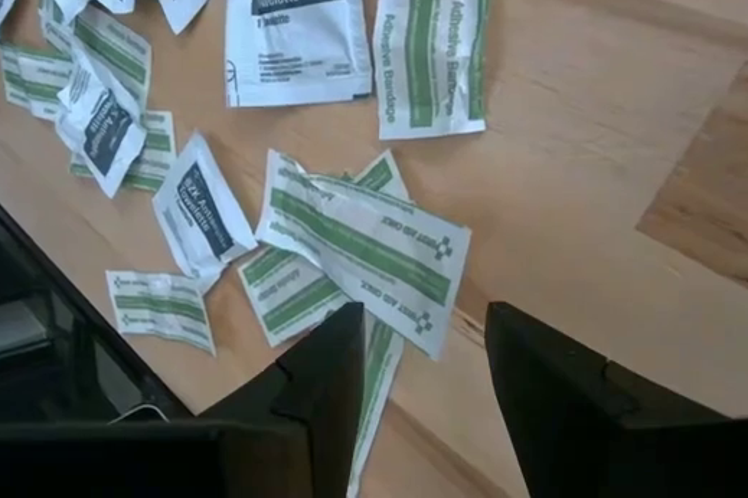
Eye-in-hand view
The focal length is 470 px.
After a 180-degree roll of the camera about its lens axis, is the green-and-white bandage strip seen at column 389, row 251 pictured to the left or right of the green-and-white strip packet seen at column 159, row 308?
left

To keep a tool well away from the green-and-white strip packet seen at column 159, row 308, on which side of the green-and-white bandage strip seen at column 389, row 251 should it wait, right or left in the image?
right

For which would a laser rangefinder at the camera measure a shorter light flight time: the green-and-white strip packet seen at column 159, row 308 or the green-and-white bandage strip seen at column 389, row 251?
the green-and-white bandage strip

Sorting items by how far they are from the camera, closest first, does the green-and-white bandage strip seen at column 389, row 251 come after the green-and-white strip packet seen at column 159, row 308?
no

